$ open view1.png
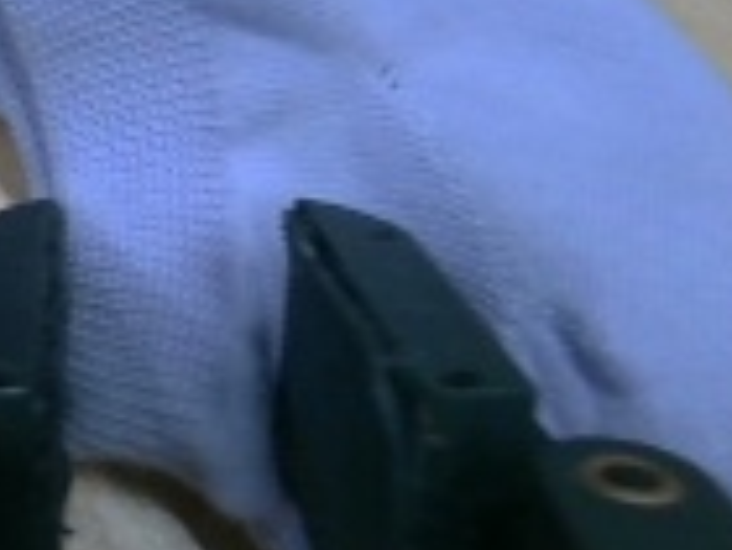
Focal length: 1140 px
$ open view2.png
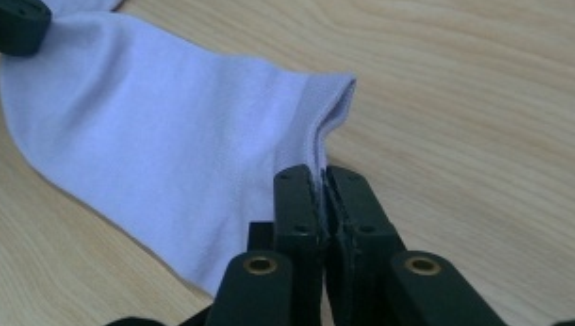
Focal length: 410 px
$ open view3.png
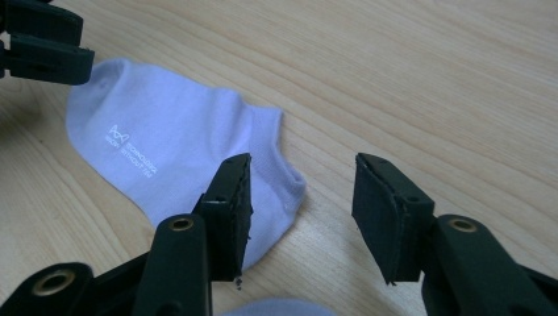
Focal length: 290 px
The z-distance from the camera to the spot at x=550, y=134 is 13.7 centimetres.
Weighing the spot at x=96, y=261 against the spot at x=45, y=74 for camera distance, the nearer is the spot at x=96, y=261.
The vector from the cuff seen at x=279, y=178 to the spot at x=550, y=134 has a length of 13.2 centimetres.
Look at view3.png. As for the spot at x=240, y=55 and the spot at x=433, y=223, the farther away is the spot at x=240, y=55.
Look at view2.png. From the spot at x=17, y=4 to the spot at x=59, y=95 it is 4.1 centimetres.
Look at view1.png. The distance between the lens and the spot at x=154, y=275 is 9.1 centimetres.
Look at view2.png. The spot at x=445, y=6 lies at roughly 20.1 centimetres from the camera.
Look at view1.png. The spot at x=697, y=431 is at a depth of 9.0 centimetres.
